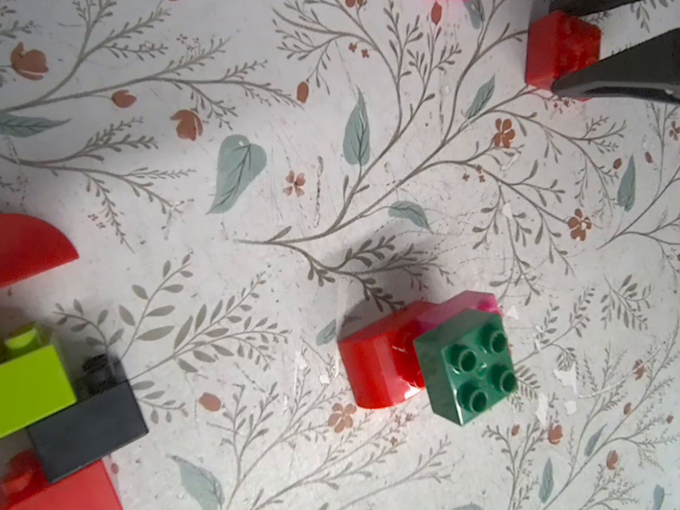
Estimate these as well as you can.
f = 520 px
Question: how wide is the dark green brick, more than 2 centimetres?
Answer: yes

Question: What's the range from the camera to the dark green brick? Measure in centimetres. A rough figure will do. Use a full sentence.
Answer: The dark green brick appears at a camera distance of 20 centimetres.

